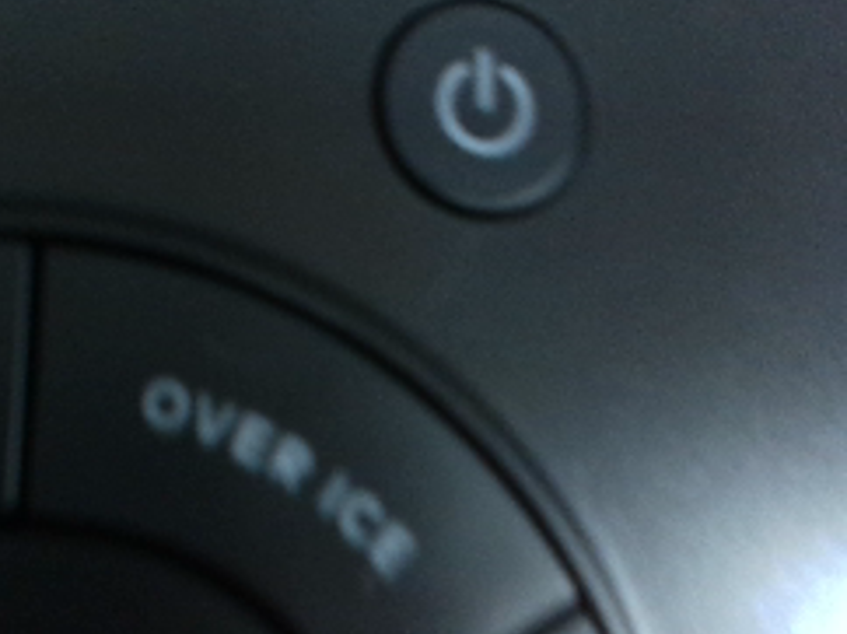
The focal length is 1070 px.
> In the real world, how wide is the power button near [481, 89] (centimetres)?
1.2 cm
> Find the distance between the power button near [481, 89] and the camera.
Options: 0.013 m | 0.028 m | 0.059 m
0.059 m
